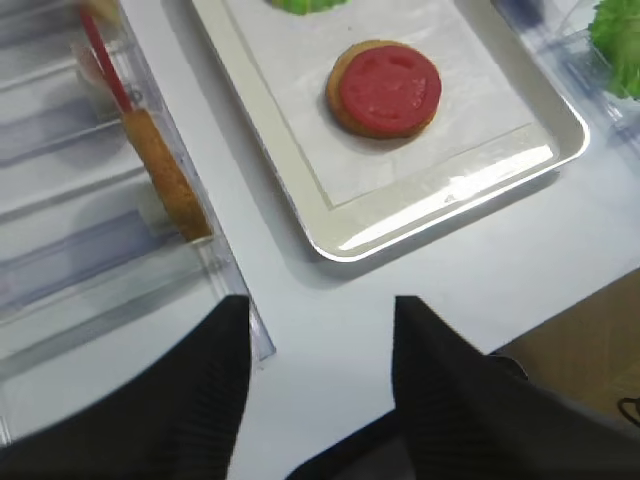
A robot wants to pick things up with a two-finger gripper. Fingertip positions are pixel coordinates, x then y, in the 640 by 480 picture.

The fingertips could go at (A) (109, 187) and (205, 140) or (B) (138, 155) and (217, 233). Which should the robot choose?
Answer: A

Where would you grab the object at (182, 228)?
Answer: [[137, 192], [196, 165]]

